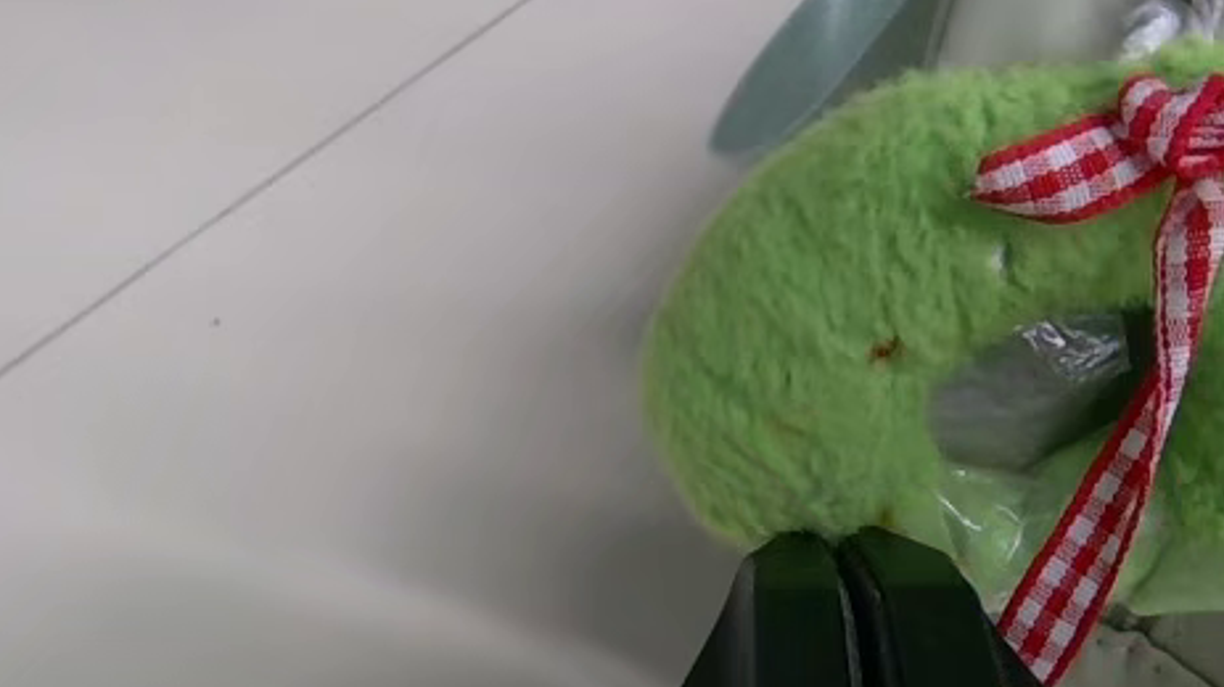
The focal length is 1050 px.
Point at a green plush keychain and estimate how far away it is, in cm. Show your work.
Position in the image: (892, 247)
Edges: (1014, 70), (1101, 610)
Apparent size = √((1101 − 1014)² + (610 − 70)²) = 547 px
Actual size ≈ 4.9 cm
Depth = focal length × actual size / apparent size = 1050 × 4.9 / 547 = 9.4 cm
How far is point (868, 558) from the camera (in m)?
0.092
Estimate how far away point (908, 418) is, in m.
0.094
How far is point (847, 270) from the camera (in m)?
0.088
